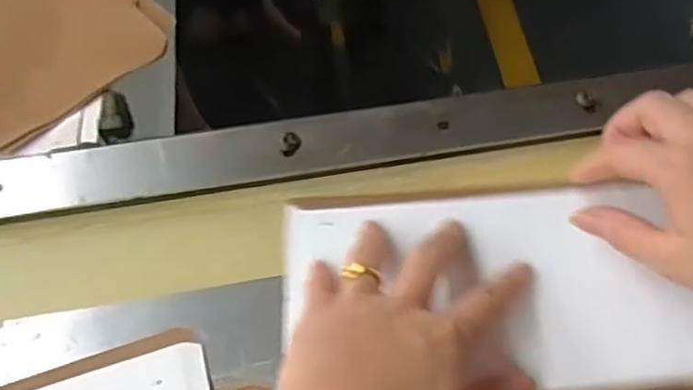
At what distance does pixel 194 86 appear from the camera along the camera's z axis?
5.434ft

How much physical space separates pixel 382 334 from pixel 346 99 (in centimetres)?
98.1

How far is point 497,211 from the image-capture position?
363 mm

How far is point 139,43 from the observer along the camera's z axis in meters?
0.618

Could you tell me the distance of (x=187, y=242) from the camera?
1.269 ft

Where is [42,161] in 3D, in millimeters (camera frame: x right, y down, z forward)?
(-170, -18, 396)

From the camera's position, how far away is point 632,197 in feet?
1.152

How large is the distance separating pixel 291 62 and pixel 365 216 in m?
1.211

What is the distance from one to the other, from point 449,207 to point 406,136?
0.051 meters

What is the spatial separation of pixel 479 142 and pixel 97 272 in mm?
229

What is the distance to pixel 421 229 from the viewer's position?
361mm

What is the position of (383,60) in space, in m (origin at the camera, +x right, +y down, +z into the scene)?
(0.096, -0.310, 1.516)

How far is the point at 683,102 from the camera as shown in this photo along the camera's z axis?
1.027 ft

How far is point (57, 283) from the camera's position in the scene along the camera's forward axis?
0.371 m

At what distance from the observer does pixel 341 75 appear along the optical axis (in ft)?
3.907

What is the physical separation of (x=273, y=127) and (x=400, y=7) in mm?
1073

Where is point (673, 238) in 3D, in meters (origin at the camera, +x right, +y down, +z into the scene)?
(0.154, 0.020, 0.283)

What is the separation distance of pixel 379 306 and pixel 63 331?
17.7cm
